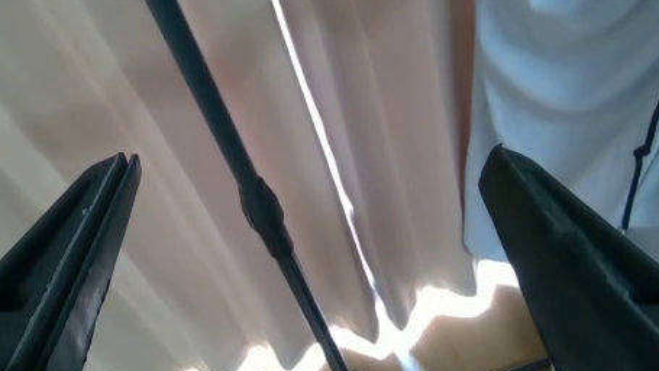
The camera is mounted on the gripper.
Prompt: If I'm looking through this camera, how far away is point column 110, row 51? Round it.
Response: Around 21 in.

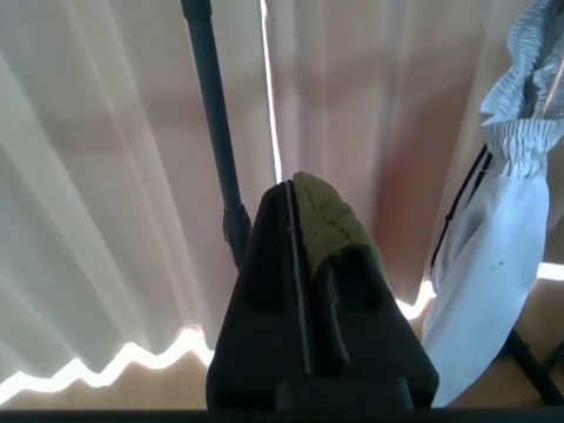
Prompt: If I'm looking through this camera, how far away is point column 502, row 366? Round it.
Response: Around 43 in.

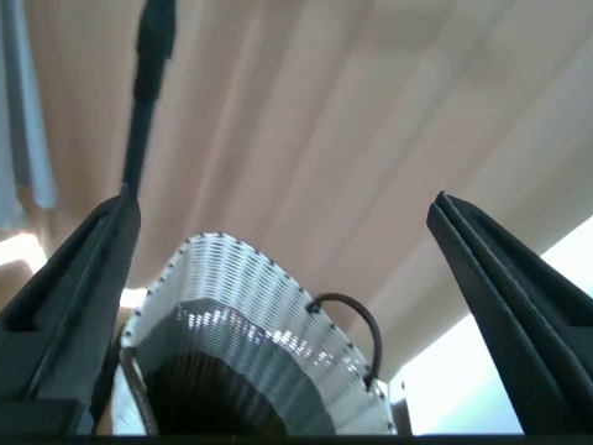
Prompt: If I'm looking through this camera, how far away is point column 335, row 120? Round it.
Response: Around 27 in.

